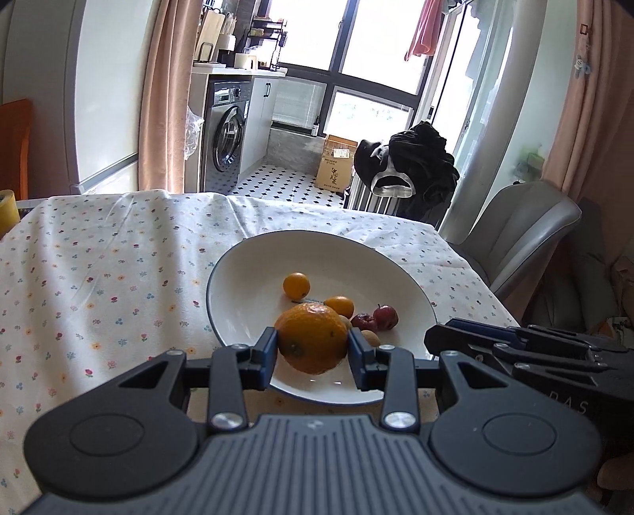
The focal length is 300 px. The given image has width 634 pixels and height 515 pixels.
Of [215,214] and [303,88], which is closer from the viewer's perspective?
[215,214]

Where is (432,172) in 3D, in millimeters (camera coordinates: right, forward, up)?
(473, 1064, 365)

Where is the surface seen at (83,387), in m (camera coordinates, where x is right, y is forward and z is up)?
(-0.165, 0.149, -0.088)

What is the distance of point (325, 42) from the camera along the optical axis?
2.11 meters

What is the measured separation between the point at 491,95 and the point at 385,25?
5.086 feet

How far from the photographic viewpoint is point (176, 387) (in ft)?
0.24

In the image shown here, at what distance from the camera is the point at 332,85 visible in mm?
2306

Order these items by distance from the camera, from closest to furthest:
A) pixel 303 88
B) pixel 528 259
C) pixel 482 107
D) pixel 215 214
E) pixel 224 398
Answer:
pixel 224 398 → pixel 215 214 → pixel 528 259 → pixel 482 107 → pixel 303 88

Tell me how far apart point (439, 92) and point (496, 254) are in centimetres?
149.8

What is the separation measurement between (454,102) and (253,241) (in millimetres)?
1981

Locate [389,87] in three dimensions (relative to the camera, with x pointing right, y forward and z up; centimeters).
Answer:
(68.0, 222.4, 157.9)

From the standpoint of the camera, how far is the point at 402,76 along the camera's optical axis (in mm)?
2132

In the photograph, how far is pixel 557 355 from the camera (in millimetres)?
131

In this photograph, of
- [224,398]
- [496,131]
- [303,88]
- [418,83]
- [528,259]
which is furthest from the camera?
[303,88]

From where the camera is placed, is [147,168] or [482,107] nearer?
[147,168]

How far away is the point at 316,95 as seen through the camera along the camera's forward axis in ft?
7.93

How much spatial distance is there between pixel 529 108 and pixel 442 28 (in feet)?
3.81

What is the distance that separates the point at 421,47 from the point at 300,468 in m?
2.17

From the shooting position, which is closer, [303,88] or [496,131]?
[496,131]

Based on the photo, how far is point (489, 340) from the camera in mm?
134

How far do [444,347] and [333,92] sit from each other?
2.73m

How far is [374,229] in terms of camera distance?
1.505 feet

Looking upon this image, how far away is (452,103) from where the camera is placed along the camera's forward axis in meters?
1.64
